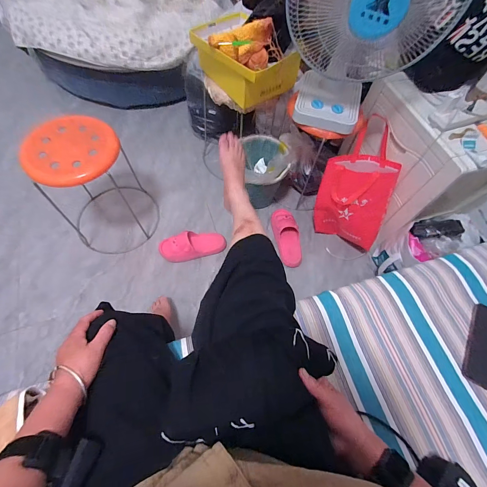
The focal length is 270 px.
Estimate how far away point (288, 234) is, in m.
1.149
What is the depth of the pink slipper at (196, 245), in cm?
112.8
